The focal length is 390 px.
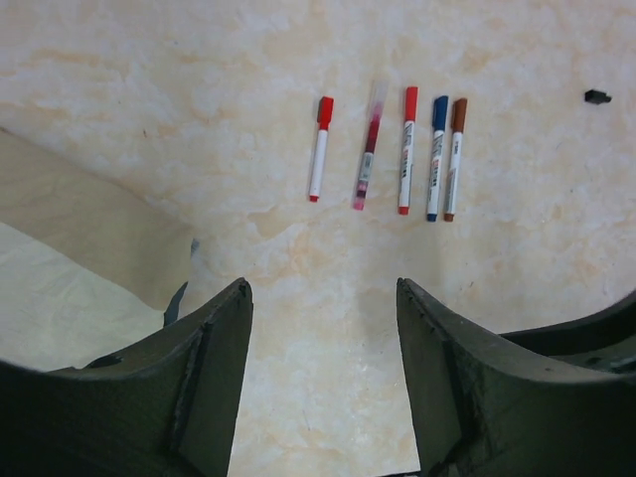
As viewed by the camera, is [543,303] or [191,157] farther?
[543,303]

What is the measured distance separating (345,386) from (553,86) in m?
0.44

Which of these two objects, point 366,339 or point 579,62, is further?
point 579,62

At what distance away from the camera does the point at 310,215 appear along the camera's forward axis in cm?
37.8

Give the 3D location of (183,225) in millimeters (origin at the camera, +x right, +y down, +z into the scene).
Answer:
(-114, -11, 315)

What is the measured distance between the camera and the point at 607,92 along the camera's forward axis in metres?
0.51

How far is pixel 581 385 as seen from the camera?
0.04m

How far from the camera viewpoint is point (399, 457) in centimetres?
38.2

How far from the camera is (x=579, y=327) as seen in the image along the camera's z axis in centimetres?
27.8

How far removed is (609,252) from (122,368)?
0.58 m

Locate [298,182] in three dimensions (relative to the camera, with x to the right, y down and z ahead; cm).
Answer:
(-2.4, -5.5, 37.8)

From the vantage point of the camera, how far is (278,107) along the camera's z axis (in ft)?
1.24

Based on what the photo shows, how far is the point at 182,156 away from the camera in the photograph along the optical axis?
349mm

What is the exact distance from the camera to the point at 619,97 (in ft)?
1.70

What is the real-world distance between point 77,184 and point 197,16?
0.20 m

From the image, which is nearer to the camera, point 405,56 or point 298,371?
point 298,371

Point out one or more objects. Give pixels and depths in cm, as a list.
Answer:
- tiny black pen cap (596, 97): 49.4 cm

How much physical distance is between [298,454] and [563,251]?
0.38 m
